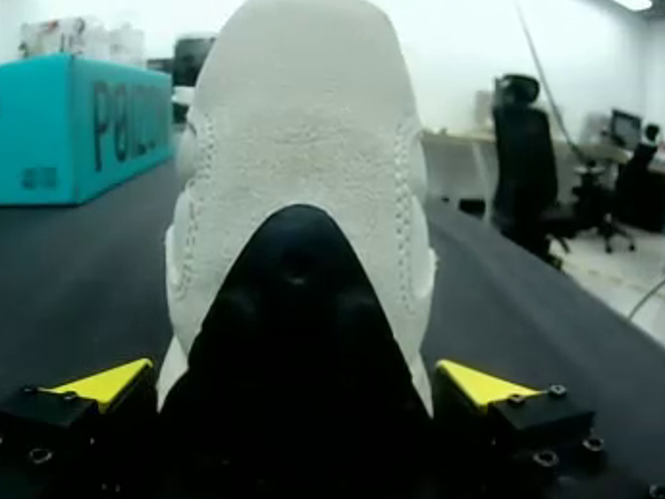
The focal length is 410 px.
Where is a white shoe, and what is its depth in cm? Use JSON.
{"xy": [301, 116], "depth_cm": 8.9}
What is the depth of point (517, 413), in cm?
6.6
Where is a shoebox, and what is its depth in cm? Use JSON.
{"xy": [56, 128], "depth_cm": 34.9}
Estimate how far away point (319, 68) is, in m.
0.091
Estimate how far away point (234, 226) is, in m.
0.087
